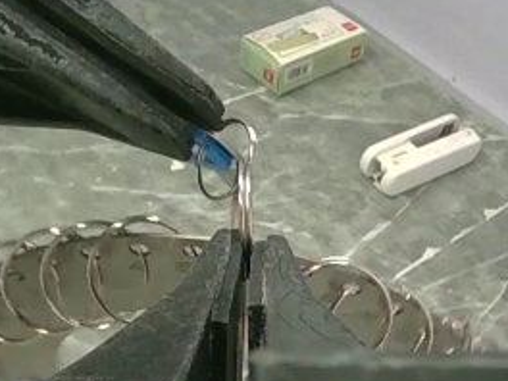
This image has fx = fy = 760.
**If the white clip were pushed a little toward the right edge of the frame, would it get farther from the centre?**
yes

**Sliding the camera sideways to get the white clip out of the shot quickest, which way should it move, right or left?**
left

